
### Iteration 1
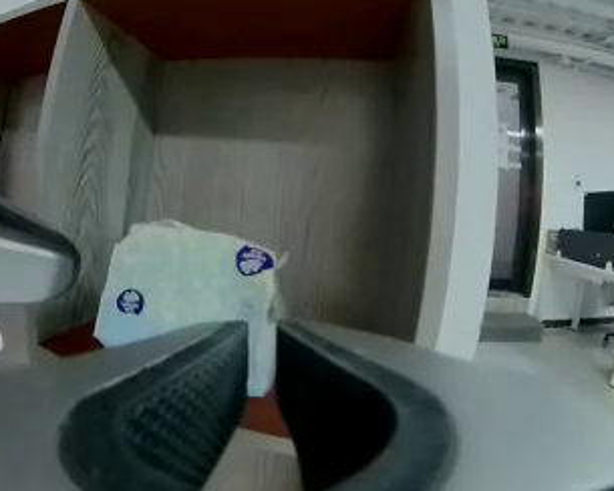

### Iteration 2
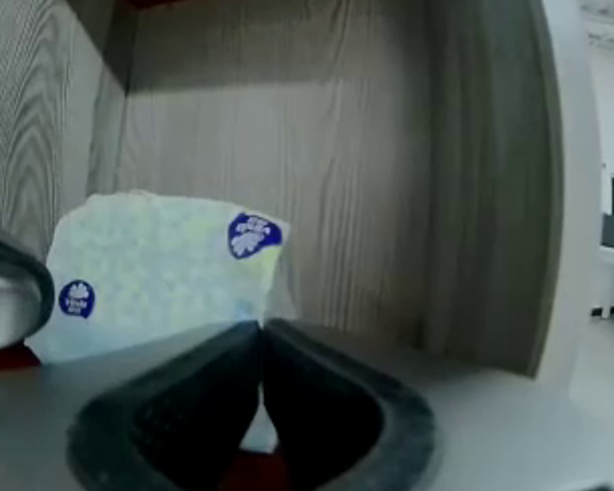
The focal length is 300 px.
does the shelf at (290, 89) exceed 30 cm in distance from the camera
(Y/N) N
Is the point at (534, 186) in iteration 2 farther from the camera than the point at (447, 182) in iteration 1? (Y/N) N
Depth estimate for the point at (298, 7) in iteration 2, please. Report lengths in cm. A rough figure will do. 17 cm
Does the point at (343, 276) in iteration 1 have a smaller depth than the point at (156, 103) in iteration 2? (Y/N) N
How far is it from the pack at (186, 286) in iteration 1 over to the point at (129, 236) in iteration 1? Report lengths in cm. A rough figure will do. 6 cm
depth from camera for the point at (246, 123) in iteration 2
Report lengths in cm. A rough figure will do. 19 cm
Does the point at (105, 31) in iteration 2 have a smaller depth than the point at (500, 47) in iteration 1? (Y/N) Y
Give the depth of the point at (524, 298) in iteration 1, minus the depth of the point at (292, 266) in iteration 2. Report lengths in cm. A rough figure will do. 264 cm
